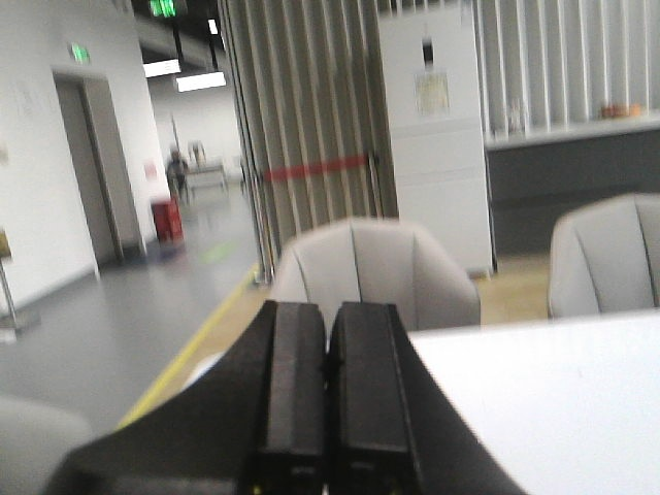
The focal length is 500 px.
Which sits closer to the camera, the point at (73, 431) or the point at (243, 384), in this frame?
point at (243, 384)
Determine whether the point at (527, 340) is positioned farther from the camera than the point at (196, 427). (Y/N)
Y.
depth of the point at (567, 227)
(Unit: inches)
43.8
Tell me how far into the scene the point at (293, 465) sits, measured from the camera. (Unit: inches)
2.8
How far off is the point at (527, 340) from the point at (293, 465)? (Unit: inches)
34.8
